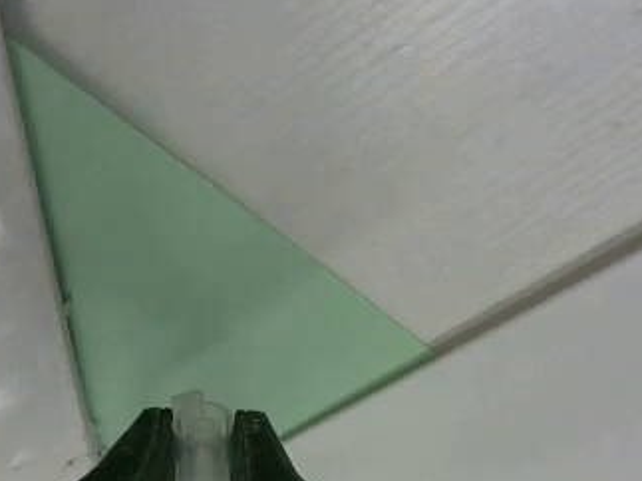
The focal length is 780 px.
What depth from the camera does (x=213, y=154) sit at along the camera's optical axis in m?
0.159

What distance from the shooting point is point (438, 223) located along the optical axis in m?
0.175

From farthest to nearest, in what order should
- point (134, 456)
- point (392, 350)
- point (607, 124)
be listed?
point (392, 350) → point (607, 124) → point (134, 456)

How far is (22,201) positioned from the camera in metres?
0.150

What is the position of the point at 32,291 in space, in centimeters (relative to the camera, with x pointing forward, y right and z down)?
(15.9, -6.1, 1.0)

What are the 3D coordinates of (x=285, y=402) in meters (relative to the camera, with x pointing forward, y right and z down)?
(0.193, -0.009, 0.041)

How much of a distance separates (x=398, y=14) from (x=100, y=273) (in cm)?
8.0

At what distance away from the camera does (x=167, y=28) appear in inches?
5.76

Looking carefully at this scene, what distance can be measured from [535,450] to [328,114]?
0.114m

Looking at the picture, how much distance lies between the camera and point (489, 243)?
7.07 inches

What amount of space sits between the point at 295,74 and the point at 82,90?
4.1 centimetres

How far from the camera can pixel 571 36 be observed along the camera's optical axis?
0.160 meters

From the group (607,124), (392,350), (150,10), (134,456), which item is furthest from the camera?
(392,350)

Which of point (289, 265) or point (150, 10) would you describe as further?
point (289, 265)

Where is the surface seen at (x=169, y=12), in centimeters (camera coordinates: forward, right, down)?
(14.5, -2.8, -4.1)

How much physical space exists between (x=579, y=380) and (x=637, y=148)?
0.063 meters

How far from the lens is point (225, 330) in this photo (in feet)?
0.591

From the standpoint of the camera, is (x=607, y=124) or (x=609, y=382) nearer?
(x=607, y=124)

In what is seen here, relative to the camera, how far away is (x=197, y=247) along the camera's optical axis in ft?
0.553

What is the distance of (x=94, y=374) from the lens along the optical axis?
0.590 ft

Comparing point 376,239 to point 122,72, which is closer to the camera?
point 122,72

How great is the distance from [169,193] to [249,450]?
0.066 meters
